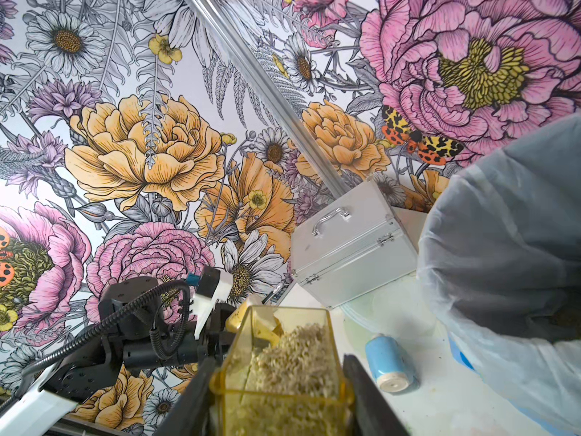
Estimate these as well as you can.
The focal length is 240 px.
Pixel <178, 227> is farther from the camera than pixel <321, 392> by 57.6 cm.
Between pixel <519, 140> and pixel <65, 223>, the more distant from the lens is pixel <65, 223>.
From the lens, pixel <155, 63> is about 56.6 cm away.
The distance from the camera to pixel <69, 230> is 54.7 cm.
